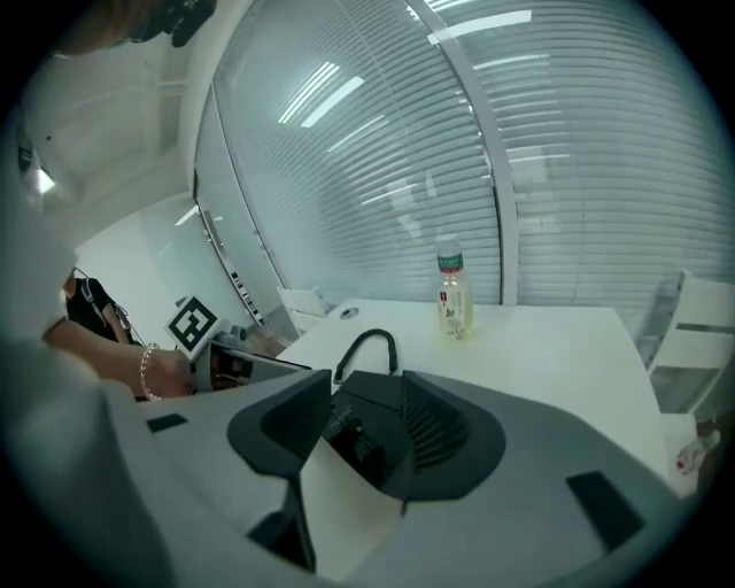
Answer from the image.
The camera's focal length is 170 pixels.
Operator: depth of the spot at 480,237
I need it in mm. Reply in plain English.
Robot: The spot at 480,237 sits about 344 mm away.
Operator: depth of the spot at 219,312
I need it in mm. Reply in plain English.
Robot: The spot at 219,312 sits about 2003 mm away.
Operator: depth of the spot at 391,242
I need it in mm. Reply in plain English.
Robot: The spot at 391,242 sits about 484 mm away.
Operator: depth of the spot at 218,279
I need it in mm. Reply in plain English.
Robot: The spot at 218,279 sits about 2022 mm away.
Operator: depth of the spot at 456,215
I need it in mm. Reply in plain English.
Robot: The spot at 456,215 sits about 352 mm away.
